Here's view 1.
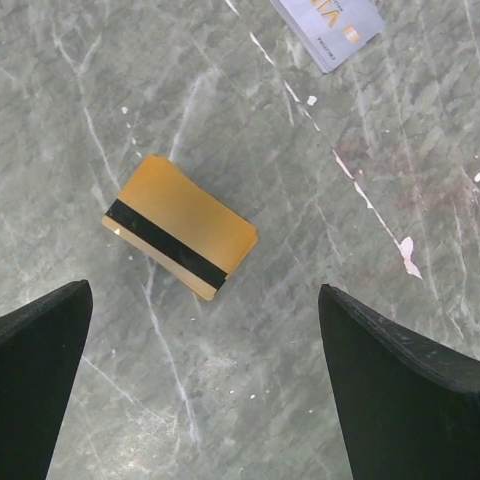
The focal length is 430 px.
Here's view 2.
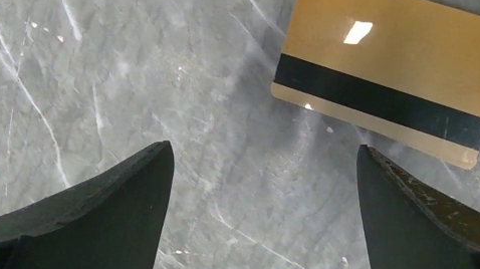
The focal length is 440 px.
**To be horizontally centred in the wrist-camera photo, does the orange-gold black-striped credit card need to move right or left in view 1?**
right

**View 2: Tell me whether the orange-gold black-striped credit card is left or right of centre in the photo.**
right

